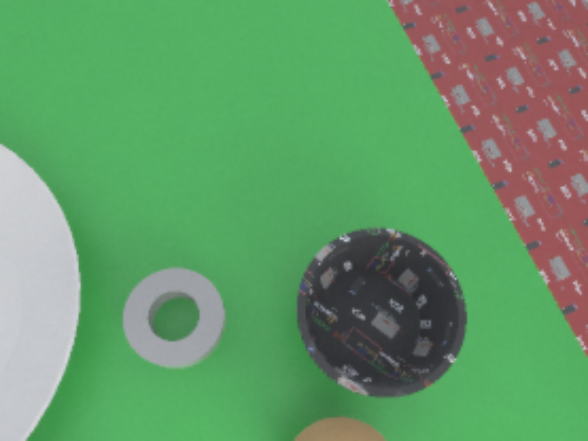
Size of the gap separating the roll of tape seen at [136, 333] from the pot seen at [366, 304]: 4.7cm
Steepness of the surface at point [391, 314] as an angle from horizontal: 0°
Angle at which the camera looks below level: 68°
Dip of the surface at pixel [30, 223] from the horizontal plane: 30°
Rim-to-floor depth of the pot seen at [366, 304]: 4.5cm
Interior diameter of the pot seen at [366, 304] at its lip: 9.2cm
